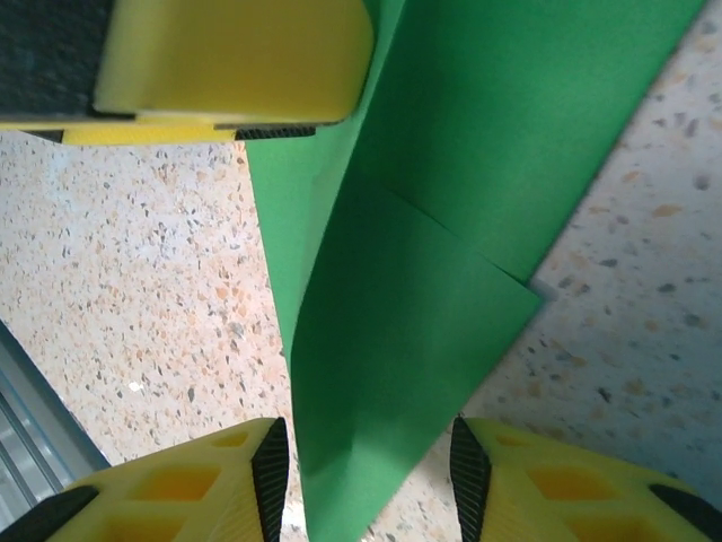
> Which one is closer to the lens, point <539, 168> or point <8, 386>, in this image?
point <539, 168>
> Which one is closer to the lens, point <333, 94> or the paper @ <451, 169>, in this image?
point <333, 94>
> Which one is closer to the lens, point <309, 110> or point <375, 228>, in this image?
point <309, 110>
